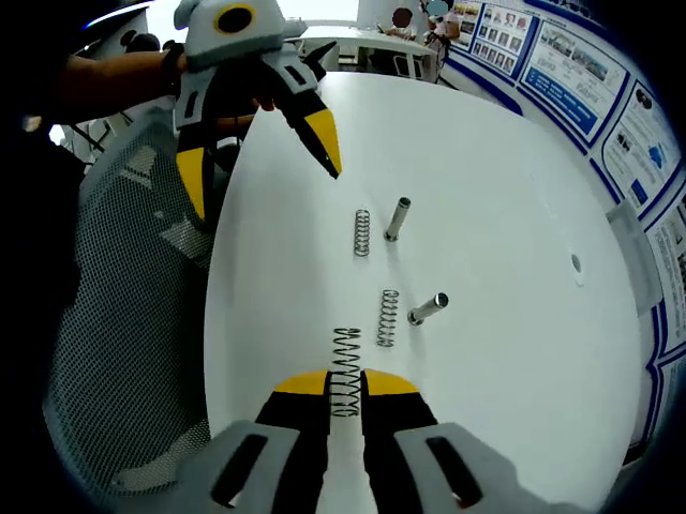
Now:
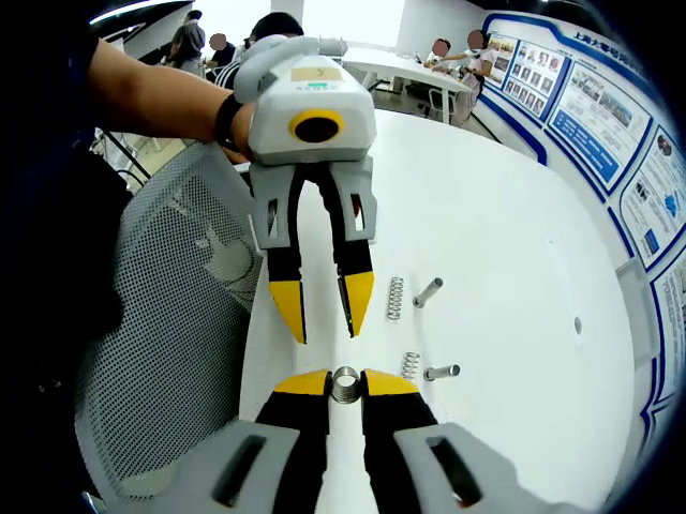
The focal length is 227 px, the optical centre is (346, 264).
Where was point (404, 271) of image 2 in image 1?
[369, 203]
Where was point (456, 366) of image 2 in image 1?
[442, 295]
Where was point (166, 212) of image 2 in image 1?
[119, 182]
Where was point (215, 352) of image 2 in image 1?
[179, 321]
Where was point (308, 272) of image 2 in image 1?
[265, 220]
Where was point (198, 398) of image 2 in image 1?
[164, 373]
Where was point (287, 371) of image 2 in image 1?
[250, 327]
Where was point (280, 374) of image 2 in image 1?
[242, 332]
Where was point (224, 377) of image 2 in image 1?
[191, 348]
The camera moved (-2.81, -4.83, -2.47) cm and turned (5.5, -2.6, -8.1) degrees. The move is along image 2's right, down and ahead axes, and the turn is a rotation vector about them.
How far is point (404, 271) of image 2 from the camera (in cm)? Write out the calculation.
In image 1: (369, 203)
Lens distortion: small
With the camera's turn undone = (369, 203) rotated by (-5.5, 2.6, 8.1) degrees = (386, 230)
Parallax in y = 230 - 271 = -41 px
Pixels from centre = 230 - 264 = -34 px
Depth = (focal length · move down - pixels from centre · move ahead) / parallax = (227 · (-4.83) - (-34) · (-2.47)) / (-41) = (-1096.41 - 83.98) / (-41) = -1180.39 / (-41) = 28.8 cm
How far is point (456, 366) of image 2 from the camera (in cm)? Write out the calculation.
In image 1: (442, 295)
Lens distortion: too large to triangulate
Estimated depth ≈ 17.6 cm
